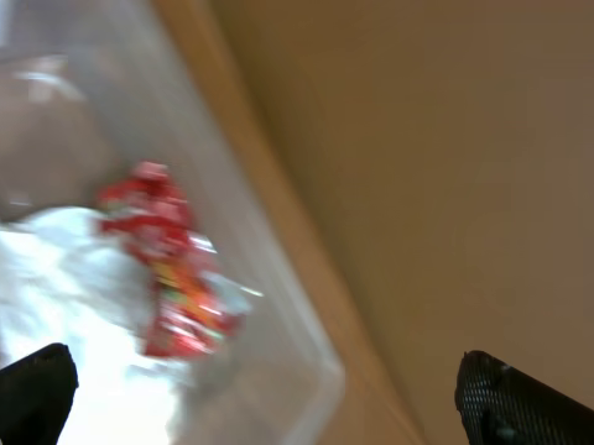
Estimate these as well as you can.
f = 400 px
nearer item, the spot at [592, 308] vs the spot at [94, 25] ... spot at [94, 25]
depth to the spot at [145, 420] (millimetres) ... 277
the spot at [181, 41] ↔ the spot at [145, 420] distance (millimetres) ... 317
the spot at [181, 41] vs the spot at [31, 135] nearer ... spot at [31, 135]
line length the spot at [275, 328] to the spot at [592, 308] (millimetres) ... 246
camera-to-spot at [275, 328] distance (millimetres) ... 370
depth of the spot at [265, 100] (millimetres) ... 392
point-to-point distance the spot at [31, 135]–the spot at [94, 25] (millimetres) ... 85
